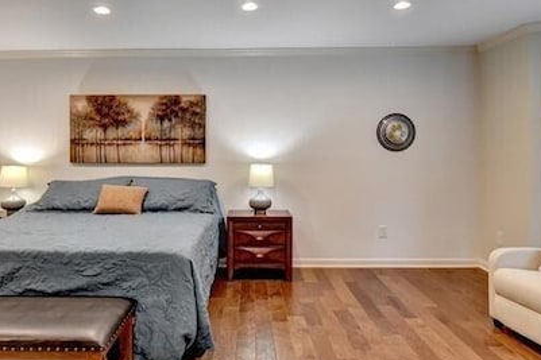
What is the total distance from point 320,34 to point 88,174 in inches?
112

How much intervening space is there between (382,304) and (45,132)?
3.80 m

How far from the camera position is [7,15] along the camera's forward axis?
3.34 m

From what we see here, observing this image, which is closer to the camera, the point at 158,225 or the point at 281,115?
the point at 158,225

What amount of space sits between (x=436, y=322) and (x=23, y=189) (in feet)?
13.7

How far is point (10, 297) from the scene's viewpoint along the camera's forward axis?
95.3 inches

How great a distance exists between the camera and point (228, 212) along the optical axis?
4.79 meters

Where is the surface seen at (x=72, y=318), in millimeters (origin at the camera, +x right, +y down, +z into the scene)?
(-931, 650, 2096)

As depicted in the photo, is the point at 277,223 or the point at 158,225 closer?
the point at 158,225

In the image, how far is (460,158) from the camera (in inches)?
203

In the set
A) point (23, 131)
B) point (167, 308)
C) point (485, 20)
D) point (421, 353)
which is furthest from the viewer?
point (23, 131)

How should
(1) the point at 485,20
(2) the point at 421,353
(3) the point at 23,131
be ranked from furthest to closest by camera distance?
(3) the point at 23,131 > (1) the point at 485,20 > (2) the point at 421,353

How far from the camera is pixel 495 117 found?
4.86 m

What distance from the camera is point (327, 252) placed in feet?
16.7

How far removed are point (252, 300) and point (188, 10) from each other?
2.43 m

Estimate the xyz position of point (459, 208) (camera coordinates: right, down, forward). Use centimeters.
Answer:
(197, 28, 517)

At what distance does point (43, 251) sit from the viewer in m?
2.54

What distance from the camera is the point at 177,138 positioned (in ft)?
15.9

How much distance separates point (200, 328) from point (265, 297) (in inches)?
56.5

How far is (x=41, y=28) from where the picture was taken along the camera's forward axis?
12.3 ft

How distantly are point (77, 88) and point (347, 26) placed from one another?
114 inches

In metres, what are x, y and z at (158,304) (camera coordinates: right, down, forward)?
(-0.63, 0.69, 2.56)
